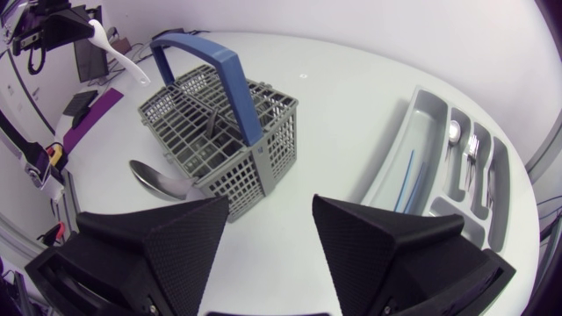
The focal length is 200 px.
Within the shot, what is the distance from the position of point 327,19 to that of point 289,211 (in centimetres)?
63.0

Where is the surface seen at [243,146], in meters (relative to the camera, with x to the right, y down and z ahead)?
(-0.028, -0.002, 0.188)

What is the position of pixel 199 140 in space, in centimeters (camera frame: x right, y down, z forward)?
(-7.8, -0.8, 20.2)

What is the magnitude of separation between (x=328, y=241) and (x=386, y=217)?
38mm

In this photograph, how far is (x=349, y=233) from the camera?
0.071 metres

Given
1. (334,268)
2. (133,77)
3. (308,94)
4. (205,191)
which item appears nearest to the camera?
(334,268)

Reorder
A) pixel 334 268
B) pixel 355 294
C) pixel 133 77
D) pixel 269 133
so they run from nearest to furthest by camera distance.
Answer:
pixel 355 294 < pixel 334 268 < pixel 269 133 < pixel 133 77

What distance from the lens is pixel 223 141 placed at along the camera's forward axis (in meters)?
0.196

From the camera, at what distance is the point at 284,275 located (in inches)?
8.24

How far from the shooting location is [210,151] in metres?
0.194

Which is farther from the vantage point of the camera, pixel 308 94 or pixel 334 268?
pixel 308 94

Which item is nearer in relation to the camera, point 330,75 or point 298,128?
point 298,128

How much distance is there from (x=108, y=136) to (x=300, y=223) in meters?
0.574

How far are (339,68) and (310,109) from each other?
0.656 feet

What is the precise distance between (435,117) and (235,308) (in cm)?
50.0

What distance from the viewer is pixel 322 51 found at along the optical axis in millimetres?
568

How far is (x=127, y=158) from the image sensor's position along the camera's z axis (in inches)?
14.59

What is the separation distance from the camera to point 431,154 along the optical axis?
277 mm

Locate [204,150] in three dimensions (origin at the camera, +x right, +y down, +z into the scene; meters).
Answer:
(-0.069, 0.003, 0.192)

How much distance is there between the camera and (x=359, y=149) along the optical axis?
31.6 centimetres

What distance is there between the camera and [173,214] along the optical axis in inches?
2.45

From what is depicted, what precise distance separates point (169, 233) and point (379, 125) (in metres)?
0.384

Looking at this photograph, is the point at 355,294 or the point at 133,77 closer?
the point at 355,294
